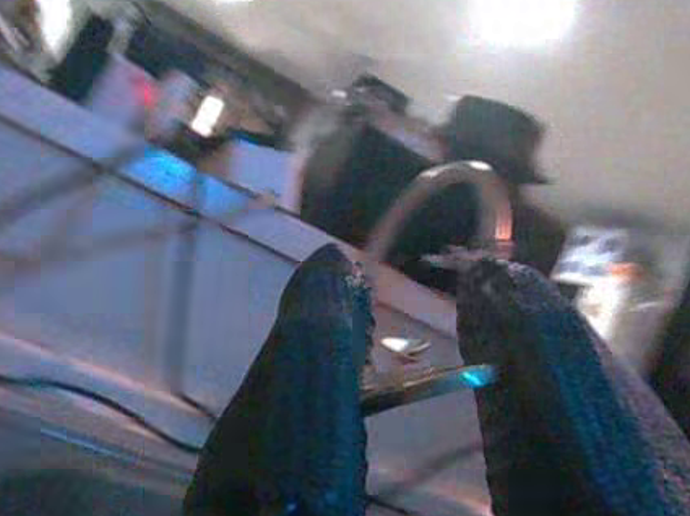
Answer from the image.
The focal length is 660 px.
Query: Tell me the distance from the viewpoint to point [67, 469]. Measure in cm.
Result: About 46.2 centimeters.
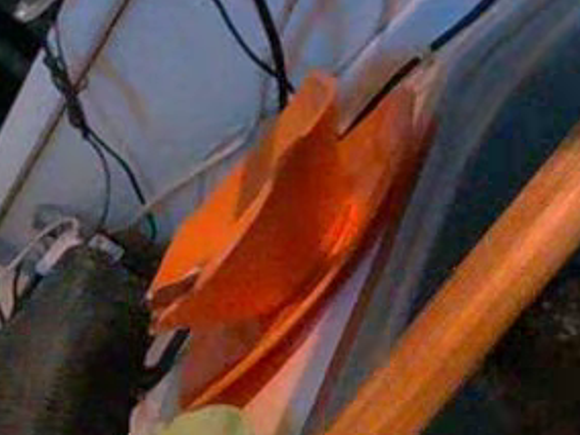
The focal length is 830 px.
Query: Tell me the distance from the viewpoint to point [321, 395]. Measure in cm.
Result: About 33.7 centimeters.
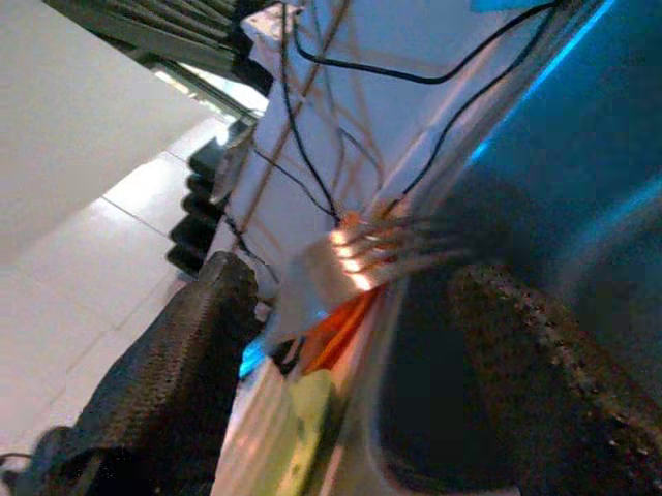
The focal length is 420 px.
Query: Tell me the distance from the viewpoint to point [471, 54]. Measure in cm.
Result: About 41.4 centimeters.
